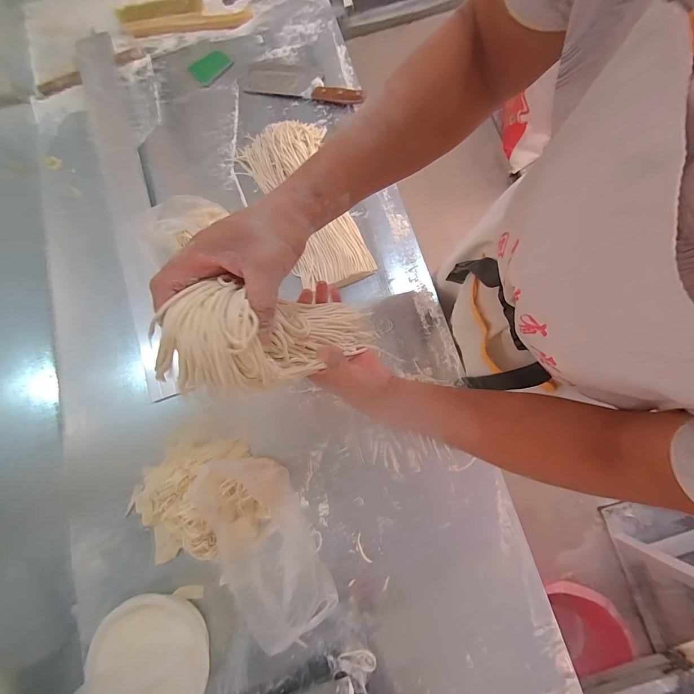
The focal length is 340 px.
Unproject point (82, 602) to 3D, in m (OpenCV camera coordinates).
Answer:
(-0.457, 0.441, 0.580)

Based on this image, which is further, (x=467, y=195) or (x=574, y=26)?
(x=467, y=195)

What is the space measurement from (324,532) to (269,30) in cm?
121.7

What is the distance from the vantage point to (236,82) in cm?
85.2

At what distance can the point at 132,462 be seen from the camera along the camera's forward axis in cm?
72.2

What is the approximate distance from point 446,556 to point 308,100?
102.5 cm

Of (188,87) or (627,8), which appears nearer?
(627,8)

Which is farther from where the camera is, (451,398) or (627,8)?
(451,398)

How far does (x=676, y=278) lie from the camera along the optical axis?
0.521 feet

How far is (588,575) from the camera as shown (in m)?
1.209

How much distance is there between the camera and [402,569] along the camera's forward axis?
578mm

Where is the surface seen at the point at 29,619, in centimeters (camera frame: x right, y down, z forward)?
(-54.9, 47.2, 58.1)

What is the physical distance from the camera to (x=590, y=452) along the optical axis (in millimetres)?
311

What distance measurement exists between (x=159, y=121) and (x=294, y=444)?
0.864 meters

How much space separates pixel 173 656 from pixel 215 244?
65.2 centimetres

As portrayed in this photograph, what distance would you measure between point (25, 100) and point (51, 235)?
0.445 meters

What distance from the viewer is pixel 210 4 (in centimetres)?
92.6

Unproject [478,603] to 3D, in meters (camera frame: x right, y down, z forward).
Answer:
(0.217, 0.425, 0.557)

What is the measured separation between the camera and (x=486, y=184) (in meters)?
1.623

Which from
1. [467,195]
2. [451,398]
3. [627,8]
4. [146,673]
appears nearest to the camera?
[627,8]

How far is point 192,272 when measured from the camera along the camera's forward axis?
26.5cm

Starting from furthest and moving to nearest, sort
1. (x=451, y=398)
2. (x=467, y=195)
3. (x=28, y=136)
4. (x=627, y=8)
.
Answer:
(x=467, y=195)
(x=28, y=136)
(x=451, y=398)
(x=627, y=8)

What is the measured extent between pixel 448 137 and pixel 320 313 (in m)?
0.234
